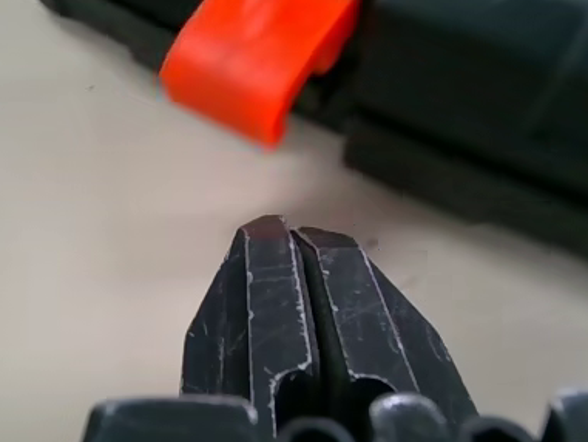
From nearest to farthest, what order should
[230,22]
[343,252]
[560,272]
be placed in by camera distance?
[343,252] → [230,22] → [560,272]

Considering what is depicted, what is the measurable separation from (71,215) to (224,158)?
4.4cm

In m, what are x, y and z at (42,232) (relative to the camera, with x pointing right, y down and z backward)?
(-0.066, 0.003, -0.155)

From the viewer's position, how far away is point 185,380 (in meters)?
0.068

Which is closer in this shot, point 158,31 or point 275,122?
point 275,122

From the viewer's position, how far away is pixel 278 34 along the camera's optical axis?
124 millimetres

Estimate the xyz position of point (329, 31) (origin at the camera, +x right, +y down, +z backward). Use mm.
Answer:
(7, -39, -125)

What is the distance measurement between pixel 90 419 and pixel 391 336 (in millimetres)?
34

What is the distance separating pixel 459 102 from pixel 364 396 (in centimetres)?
8.7

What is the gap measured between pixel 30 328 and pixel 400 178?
10.0 centimetres

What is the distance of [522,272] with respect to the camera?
15.3 centimetres

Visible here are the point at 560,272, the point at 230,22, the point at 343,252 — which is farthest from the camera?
the point at 560,272

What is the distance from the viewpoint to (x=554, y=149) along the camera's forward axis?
133 millimetres

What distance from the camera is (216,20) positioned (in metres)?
0.125

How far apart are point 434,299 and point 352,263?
63mm

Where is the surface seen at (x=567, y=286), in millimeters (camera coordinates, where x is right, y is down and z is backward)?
(65, 16, -151)

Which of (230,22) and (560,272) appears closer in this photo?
(230,22)

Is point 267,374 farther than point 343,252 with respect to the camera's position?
No

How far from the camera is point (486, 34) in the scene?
12.2 cm

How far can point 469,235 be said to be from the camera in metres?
0.160

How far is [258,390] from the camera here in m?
0.063

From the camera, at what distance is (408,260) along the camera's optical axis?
155 millimetres

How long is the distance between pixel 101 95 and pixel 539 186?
125mm
